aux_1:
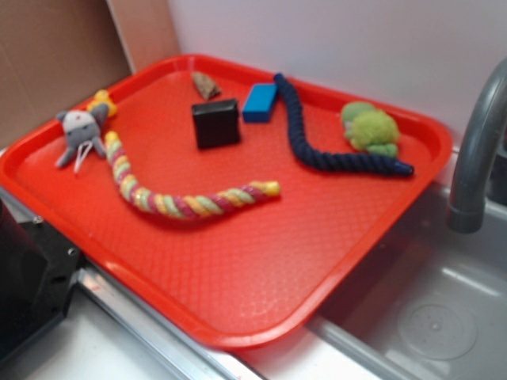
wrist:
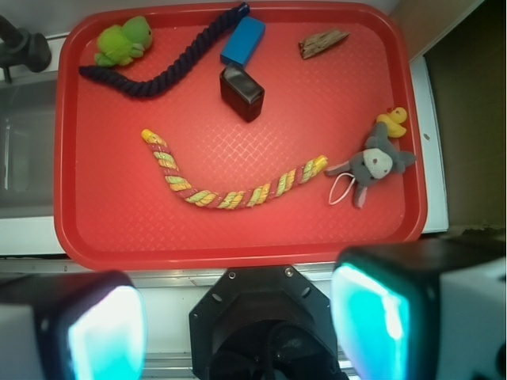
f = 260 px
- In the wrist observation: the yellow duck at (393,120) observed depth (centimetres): 28.7
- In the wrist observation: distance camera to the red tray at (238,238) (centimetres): 28.9
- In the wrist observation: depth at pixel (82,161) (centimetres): 29.6
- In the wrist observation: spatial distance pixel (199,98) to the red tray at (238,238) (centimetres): 16.7
